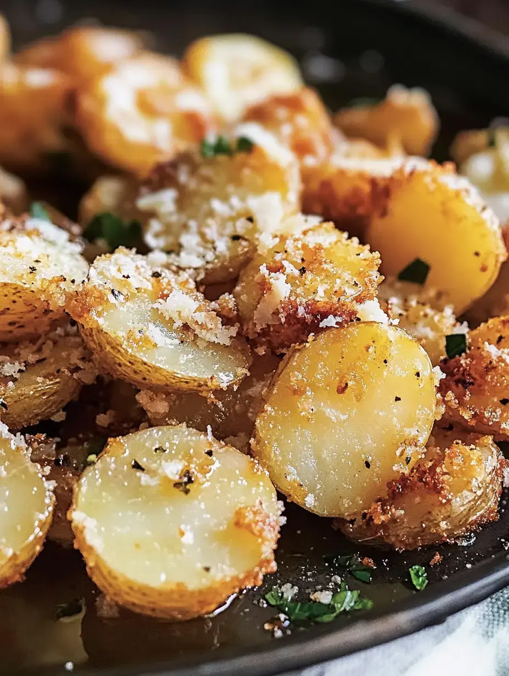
Measure how far the small round potato near column 175, row 522 and the spot at column 317, row 456 are from each other.
The small round potato near column 175, row 522 and the spot at column 317, row 456 sit about 2.8 centimeters from each other.
How far do you reckon the spot at column 333, row 211 is from the spot at column 481, row 443?
From the spot at column 333, row 211 to the spot at column 481, row 443 it is 7.1 centimeters.
Compared with the small round potato near column 175, row 522, is the spot at column 333, row 211 farther from the camera? True or false?
True
